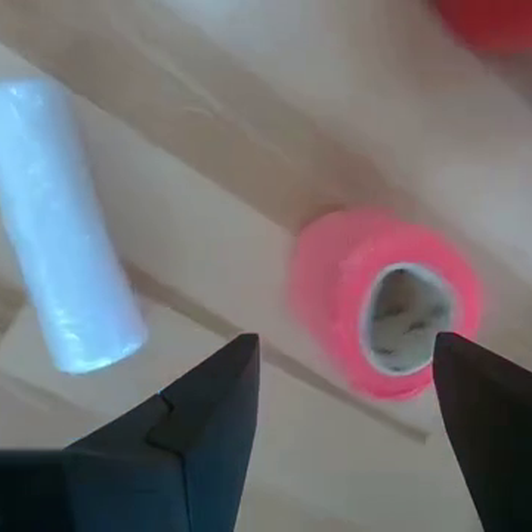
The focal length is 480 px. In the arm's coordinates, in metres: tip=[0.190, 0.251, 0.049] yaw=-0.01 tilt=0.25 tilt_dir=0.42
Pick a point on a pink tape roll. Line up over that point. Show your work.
Pink tape roll: at (383, 281)
Where the gripper would land: (326, 319)
Gap right in the picture ≈ 0.014 m
Gap up in the picture ≈ 0.011 m
Picture right, in the arm's axes = (cos(yaw), sin(yaw)) = (cos(-0.01), sin(-0.01)) = (1.000, -0.010)
Picture up, in the arm's axes = (-sin(yaw), cos(yaw)) = (0.010, 1.000)
Move = gap right * picture right + gap up * picture up = 0.014 * (1.000, -0.010) + 0.011 * (0.010, 1.000) = (0.014, 0.011) m
New position = tip + move = (0.190, 0.251) + (0.014, 0.011) = (0.204, 0.262) m
Distance to move = sqrt(0.014^2 + 0.011^2) = 0.018 m
Lined up before moving (within 0.02 m)? 0.018 < 0.02, so yes
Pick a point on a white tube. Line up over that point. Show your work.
White tube: at (19, 118)
Where the gripper would land: (326, 319)
Gap right in the picture ≈ -0.077 m
Gap up in the picture ≈ 0.051 m
Picture right, in the arm's axes = (cos(yaw), sin(yaw)) = (cos(-0.01), sin(-0.01)) = (1.000, -0.010)
Picture up, in the arm's axes = (-sin(yaw), cos(yaw)) = (0.010, 1.000)
Move = gap right * picture right + gap up * picture up = -0.077 * (1.000, -0.010) + 0.051 * (0.010, 1.000) = (-0.076, 0.052) m
New position = tip + move = (0.190, 0.251) + (-0.076, 0.052) = (0.114, 0.303) m
Distance to move = sqrt((-0.076)^2 + 0.052^2) = 0.092 m
Lined up before moving (within 0.02 m)? 0.092 >= 0.02, so no
